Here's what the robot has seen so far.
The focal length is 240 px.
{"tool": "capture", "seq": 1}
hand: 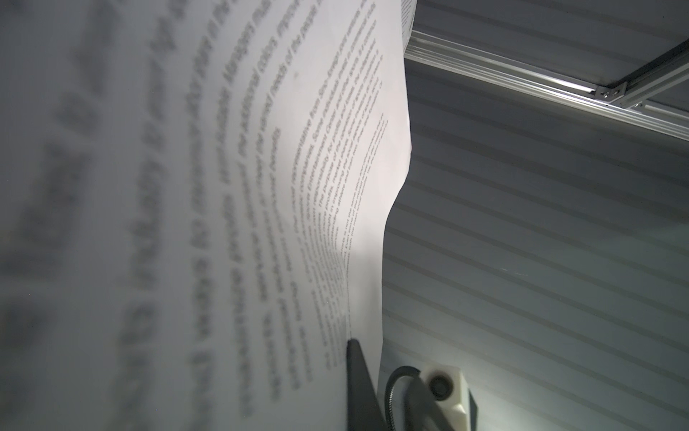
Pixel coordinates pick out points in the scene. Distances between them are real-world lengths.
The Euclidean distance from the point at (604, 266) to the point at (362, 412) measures 0.69 meters.
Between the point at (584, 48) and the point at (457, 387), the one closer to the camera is the point at (457, 387).
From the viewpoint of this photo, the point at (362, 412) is 0.06 meters away.
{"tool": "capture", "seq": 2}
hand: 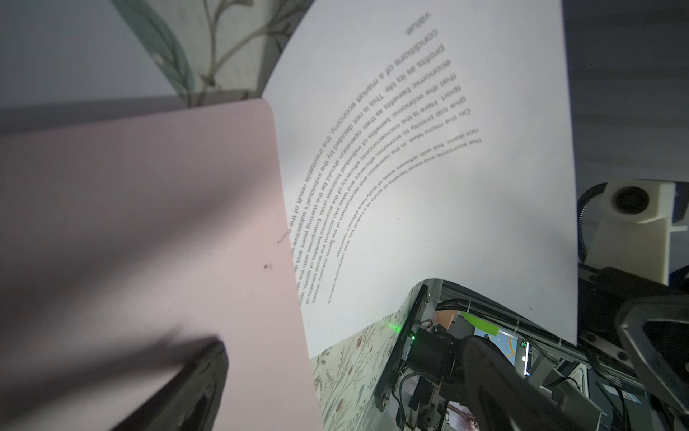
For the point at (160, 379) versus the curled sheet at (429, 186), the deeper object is the curled sheet at (429, 186).
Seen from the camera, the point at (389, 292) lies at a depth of 0.27 meters.
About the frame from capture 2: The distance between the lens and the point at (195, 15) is 0.06 meters.
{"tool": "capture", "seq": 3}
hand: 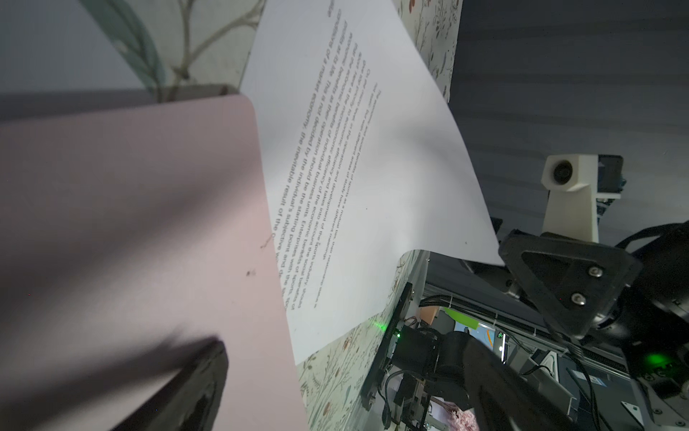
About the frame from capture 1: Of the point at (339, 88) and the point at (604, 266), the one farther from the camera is the point at (604, 266).
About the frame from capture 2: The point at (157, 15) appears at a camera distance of 0.06 meters.
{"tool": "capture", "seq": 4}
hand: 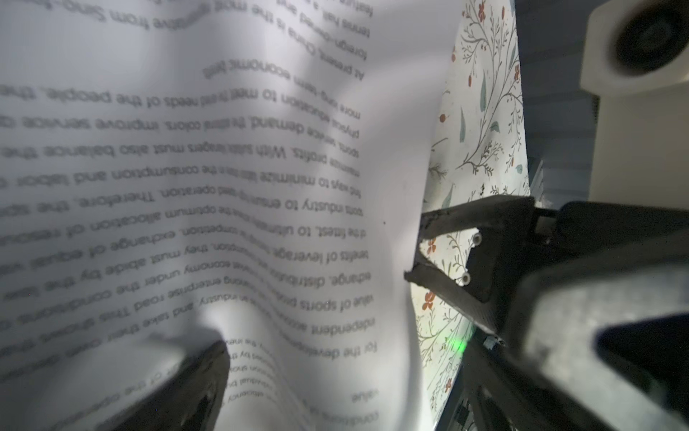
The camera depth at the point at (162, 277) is 0.07 meters.
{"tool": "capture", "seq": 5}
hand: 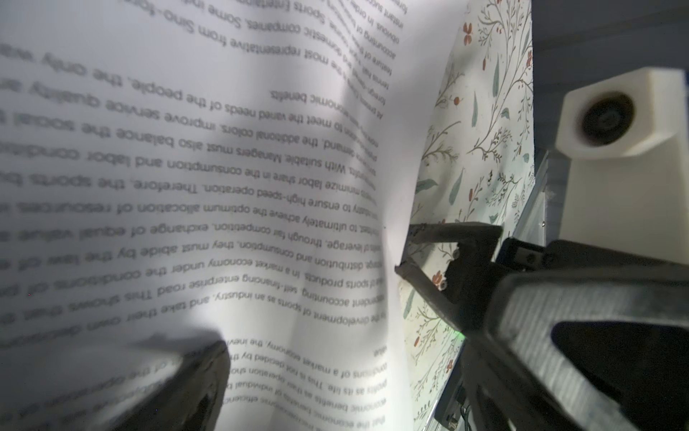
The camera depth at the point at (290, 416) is 0.11 meters.
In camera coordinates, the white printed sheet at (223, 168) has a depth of 0.08 meters.
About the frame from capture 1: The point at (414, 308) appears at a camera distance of 0.55 meters.
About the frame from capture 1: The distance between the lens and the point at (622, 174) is 0.51 meters.
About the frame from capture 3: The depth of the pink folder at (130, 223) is 0.06 meters.
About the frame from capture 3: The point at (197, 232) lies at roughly 0.08 meters from the camera.
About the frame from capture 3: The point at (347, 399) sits 0.29 meters from the camera.
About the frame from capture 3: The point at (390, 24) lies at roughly 0.16 meters from the camera.
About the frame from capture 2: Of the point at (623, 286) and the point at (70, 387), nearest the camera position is the point at (70, 387).
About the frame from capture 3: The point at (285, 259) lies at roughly 0.12 meters from the camera.
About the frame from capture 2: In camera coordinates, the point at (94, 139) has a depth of 0.05 meters.
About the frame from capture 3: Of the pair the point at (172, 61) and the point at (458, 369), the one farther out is the point at (458, 369).
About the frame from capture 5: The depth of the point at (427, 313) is 0.21 meters.
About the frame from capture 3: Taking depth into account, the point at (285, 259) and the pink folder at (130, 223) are 0.07 meters apart.
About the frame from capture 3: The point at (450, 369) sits 0.34 meters from the camera.
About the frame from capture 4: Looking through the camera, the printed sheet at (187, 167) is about 0.07 meters away.
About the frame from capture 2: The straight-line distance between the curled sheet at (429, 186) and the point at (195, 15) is 0.14 meters.
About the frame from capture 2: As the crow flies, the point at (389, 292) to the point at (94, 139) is 0.26 meters.
